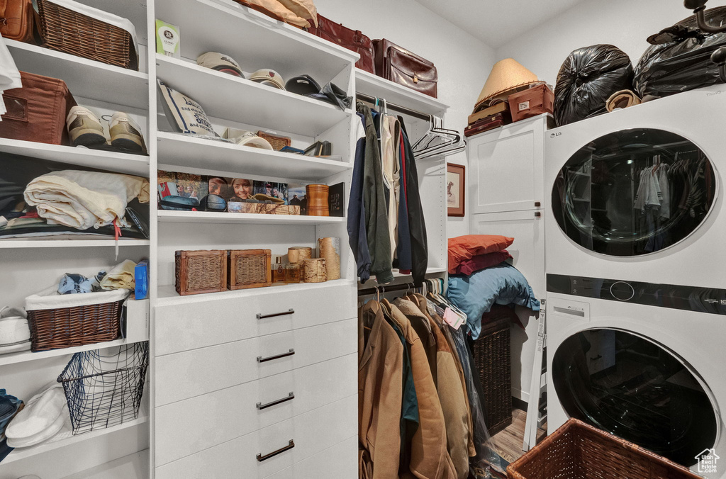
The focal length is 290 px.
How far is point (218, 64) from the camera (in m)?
1.207
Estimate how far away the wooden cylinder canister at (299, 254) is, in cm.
143.1
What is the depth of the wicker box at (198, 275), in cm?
114.2
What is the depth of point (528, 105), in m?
2.000
